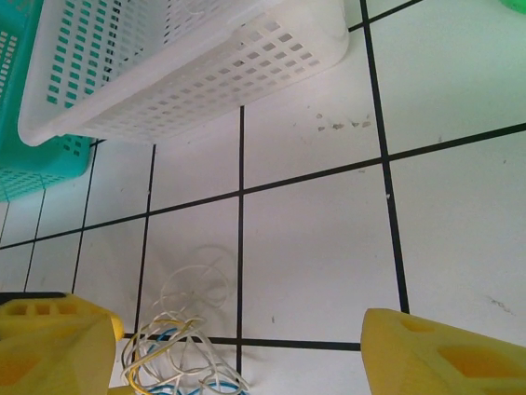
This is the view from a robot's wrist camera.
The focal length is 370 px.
Relative to the TCP, is the white basket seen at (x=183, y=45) off to the right?
=> no
Determine the vertical component, in the gripper camera image, of the white basket's offset from the gripper's pointing line. Answer in centimetres. Use a full sentence.
=> In the wrist view, the vertical jog that puts the tool tip in line with the white basket is 5.8 centimeters up.
